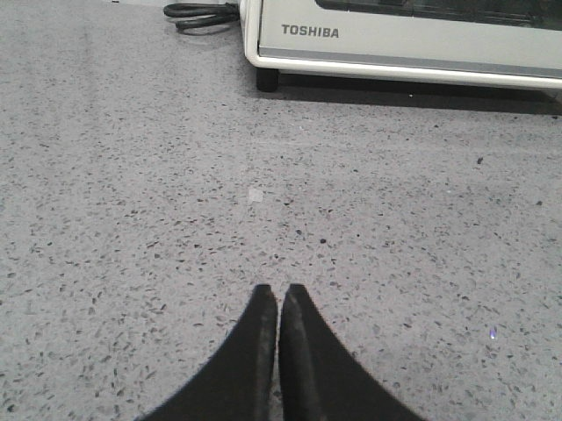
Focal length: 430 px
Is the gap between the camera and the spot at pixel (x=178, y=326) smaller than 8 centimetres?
no
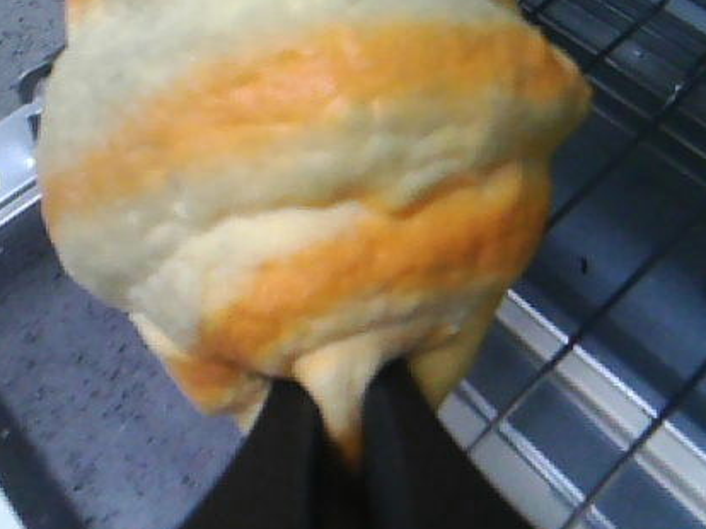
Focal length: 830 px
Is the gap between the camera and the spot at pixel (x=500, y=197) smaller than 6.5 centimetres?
no
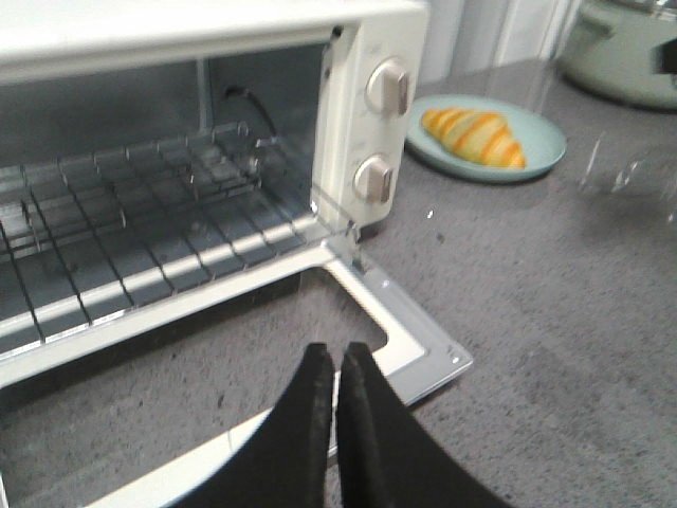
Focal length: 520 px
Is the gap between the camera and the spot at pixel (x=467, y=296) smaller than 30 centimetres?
no
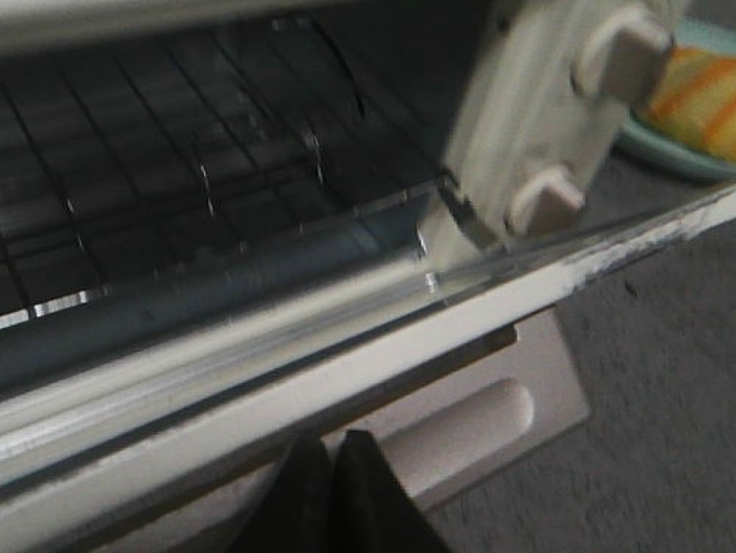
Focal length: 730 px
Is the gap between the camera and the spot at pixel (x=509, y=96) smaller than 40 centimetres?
yes
